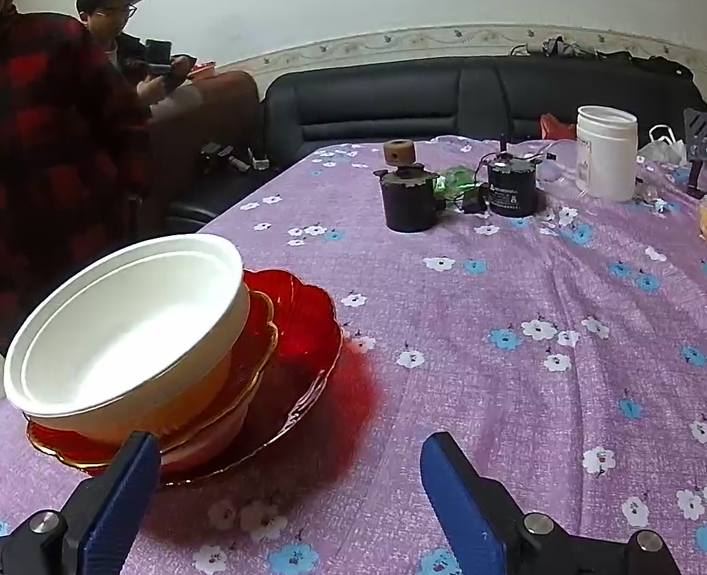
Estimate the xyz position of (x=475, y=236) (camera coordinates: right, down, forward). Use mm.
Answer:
(128, -53, 427)

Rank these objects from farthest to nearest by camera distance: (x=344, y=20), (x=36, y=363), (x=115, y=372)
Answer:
(x=344, y=20)
(x=115, y=372)
(x=36, y=363)

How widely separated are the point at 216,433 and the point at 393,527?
3.99 inches

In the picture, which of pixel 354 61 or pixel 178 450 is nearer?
pixel 178 450

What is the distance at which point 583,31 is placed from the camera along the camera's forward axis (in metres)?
1.261

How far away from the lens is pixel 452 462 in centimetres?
9.7

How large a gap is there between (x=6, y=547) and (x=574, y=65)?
1.713m

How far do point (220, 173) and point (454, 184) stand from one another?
1.290 meters

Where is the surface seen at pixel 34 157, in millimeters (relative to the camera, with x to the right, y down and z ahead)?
(-509, -230, 523)

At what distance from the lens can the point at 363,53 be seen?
1.638 metres

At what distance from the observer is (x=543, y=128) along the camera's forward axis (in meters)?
1.049

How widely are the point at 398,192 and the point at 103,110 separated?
0.621 meters

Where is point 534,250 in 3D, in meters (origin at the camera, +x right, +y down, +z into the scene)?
(0.179, -0.039, 0.388)

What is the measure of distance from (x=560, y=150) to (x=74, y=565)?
71.6 cm

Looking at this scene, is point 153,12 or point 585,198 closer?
point 585,198

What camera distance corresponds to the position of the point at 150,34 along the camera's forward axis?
184.8 cm

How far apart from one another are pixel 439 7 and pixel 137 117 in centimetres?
131.4

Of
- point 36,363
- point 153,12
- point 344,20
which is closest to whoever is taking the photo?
point 36,363

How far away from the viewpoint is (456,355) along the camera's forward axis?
28.9 cm

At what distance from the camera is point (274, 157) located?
1.684 m

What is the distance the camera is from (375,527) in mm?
190

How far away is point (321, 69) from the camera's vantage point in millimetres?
1659
